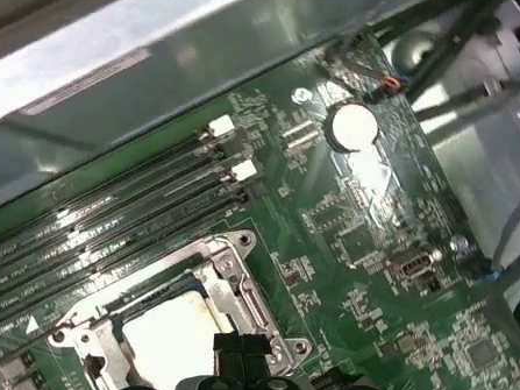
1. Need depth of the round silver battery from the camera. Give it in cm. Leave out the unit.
20.6
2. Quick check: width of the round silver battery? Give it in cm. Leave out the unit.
2.4
